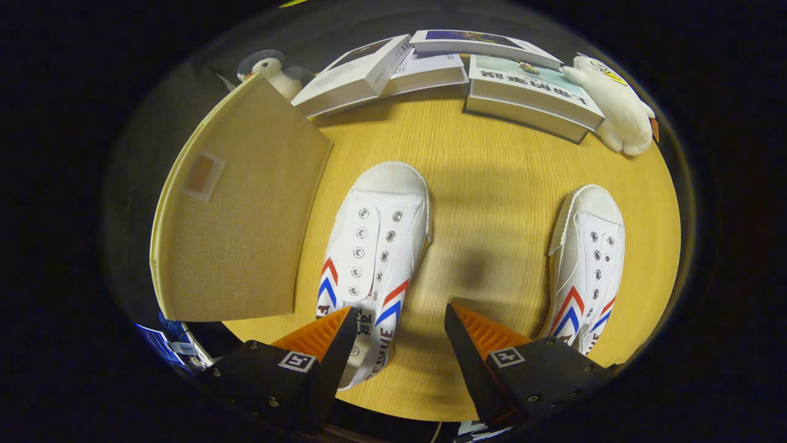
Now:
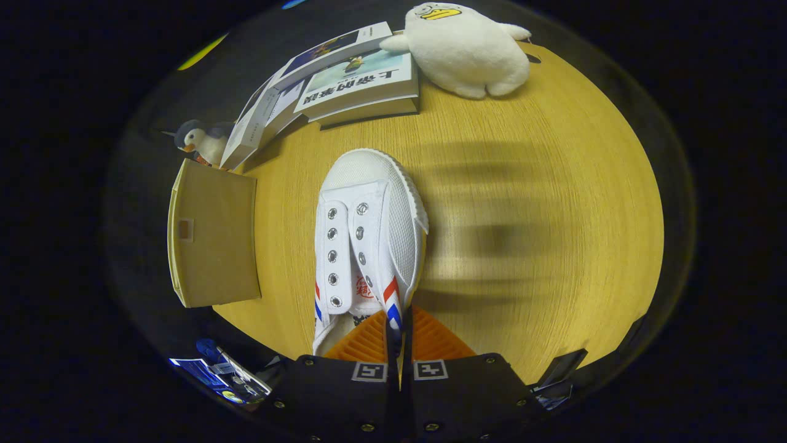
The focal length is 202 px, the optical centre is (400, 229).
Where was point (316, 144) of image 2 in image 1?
[456, 125]
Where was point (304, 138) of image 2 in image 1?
[434, 112]
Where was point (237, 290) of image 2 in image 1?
[264, 306]
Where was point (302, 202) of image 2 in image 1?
[434, 193]
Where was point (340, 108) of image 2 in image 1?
[520, 102]
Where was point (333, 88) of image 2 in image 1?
[523, 79]
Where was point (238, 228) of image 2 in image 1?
[292, 202]
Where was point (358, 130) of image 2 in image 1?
[521, 132]
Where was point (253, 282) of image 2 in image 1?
[289, 290]
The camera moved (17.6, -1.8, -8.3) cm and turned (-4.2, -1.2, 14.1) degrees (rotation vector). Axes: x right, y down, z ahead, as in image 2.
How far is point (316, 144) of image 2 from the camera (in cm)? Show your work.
In image 1: (456, 125)
Lens distortion: too large to triangulate
Estimated depth ~ 28.6 cm
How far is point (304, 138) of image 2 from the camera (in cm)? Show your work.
In image 1: (434, 112)
Lens distortion: too large to triangulate
Estimated depth ~ 29.9 cm
